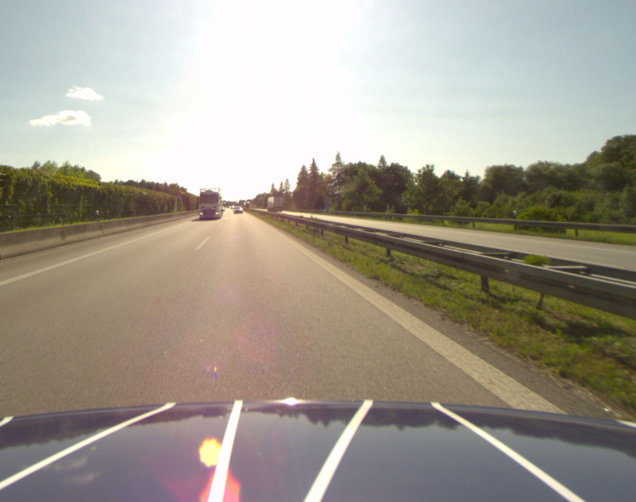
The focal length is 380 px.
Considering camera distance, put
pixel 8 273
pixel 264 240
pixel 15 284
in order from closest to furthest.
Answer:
pixel 15 284
pixel 8 273
pixel 264 240

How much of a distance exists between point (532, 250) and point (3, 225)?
2062cm

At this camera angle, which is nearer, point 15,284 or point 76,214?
point 15,284

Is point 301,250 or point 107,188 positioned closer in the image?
point 301,250

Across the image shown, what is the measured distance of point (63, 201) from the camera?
18.9m

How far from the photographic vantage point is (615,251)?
1634 cm

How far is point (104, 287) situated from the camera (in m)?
7.55

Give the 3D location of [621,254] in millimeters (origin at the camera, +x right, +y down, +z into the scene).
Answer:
(9807, -18, 15374)

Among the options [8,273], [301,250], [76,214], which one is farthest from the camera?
[76,214]

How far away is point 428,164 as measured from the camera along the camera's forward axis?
142 feet

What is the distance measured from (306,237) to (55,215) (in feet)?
43.4

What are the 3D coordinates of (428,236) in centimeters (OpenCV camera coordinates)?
(525, -81, 2097)

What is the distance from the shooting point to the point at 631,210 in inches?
2453

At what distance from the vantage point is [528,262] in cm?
1229

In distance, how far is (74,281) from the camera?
8.10 m

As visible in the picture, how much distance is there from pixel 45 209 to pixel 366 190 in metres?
47.1

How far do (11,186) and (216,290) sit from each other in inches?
508

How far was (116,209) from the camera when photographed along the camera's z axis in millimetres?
27703

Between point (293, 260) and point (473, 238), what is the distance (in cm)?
1272

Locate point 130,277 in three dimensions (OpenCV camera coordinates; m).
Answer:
(-4.54, 0.68, 8.66)

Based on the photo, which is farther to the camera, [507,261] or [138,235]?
[138,235]

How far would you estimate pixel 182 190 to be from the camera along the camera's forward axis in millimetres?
64407

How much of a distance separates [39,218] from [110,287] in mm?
13076
